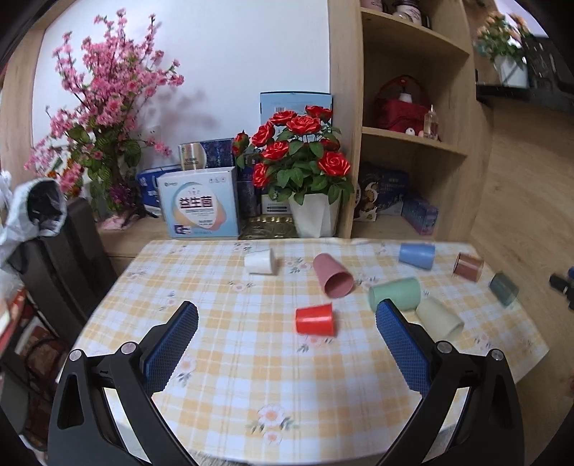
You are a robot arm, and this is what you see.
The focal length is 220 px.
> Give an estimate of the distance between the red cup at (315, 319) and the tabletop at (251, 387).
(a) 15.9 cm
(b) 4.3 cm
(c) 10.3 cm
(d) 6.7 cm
a
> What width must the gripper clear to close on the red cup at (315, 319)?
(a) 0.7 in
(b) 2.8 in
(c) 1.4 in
b
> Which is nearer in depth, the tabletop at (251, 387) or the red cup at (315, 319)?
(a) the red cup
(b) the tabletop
b
